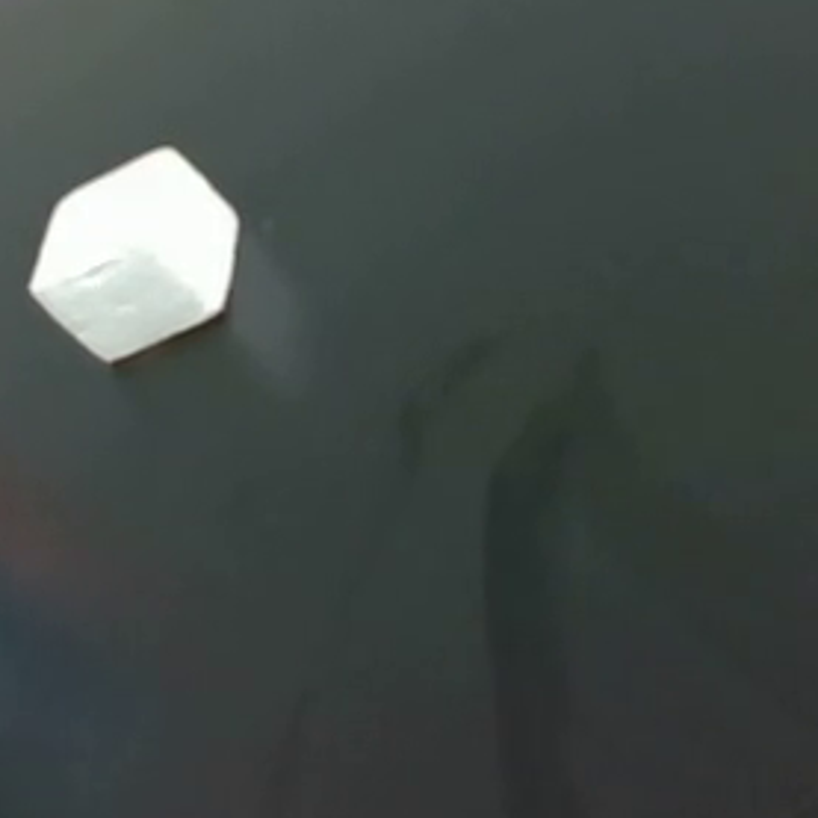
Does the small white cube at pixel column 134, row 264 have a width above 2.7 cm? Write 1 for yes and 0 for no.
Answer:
1
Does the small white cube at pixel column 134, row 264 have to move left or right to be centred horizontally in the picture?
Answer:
right
